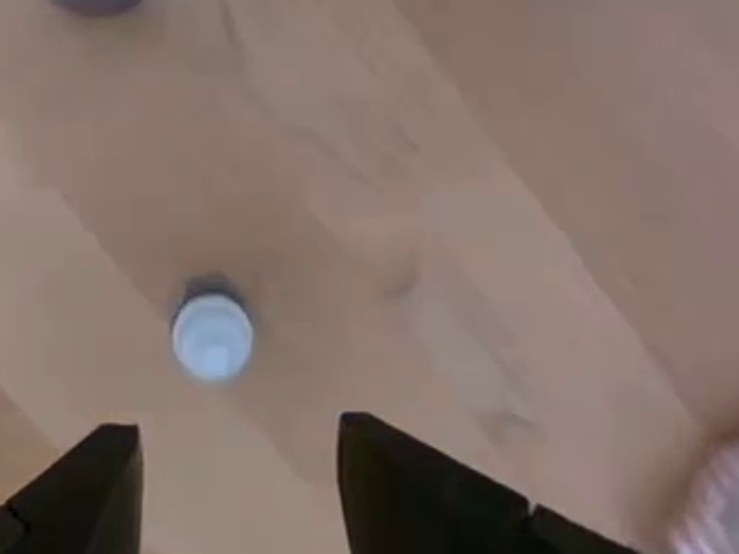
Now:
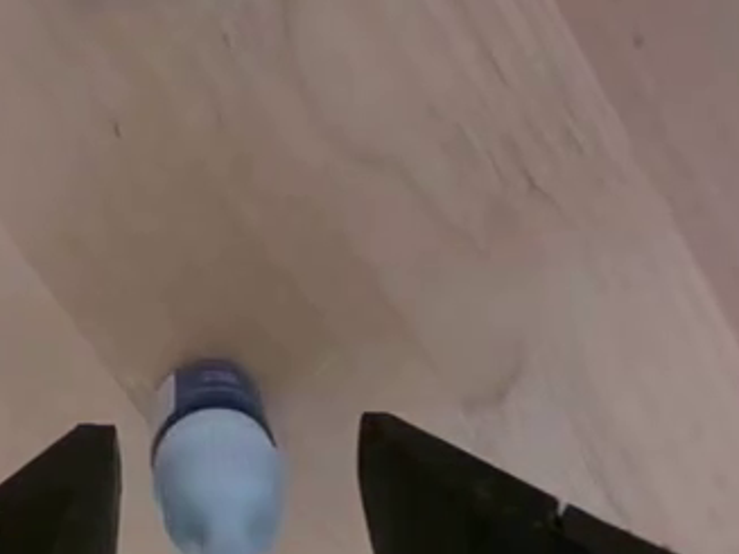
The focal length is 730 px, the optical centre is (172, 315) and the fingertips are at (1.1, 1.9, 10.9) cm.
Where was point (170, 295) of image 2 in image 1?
[174, 236]
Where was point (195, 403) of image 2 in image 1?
[196, 294]
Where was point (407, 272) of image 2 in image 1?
[331, 207]
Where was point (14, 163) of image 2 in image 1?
[67, 160]
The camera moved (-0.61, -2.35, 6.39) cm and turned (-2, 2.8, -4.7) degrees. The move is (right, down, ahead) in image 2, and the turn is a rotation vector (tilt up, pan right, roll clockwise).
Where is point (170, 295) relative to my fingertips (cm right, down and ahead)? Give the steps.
In image 1: (174, 236)
Lens distortion: small
With the camera's turn undone = (174, 236) rotated by (2, -2.8, 4.7) degrees = (146, 209)
Disparity in y = 209 - 295 = -86 px
Pixels from centre = 209 - 315 = -106 px
Depth = (focal length * move down - pixels from centre * move ahead) / disparity = (730 * (-2.35) - (-106) * 6.39) / (-86) = (-1715.5 - (-677.34)) / (-86) = -1038.16 / (-86) = 12.1 cm
Right of the camera = (x - centre x) * depth / focal length = (170 - 172) * 12.1 / 730 = 0.0 cm
Down from the camera = (y - centre y) * depth / focal length = (295 - 315) * 12.1 / 730 = -0.3 cm
Offset = (right, down, depth) - fingertips = (0.0, -0.3, 12.1) - (1.1, 1.9, 10.9) = (-1.1, -2.2, 1.2) cm
Is that point where the fingertips would close? no
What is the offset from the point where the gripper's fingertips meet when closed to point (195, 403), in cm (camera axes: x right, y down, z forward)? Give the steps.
In image 1: (196, 294)
Lens distortion: small
With the camera's turn undone = (196, 294) rotated by (2, -2.8, 4.7) degrees = (163, 269)
Disparity in y = 269 - 403 = -134 px
Pixels from centre = 269 - 315 = -46 px
Depth = (focal length * move down - pixels from centre * move ahead) / disparity = (730 * (-2.35) - (-46) * 6.39) / (-134) = (-1715.5 - (-293.94)) / (-134) = -1421.56 / (-134) = 10.6 cm
Right of the camera = (x - centre x) * depth / focal length = (195 - 172) * 10.6 / 730 = 0.3 cm
Down from the camera = (y - centre y) * depth / focal length = (403 - 315) * 10.6 / 730 = 1.3 cm
Offset = (right, down, depth) - fingertips = (0.3, 1.3, 10.6) - (1.1, 1.9, 10.9) = (-0.8, -0.6, -0.3) cm
Is that point where the fingertips would close? yes
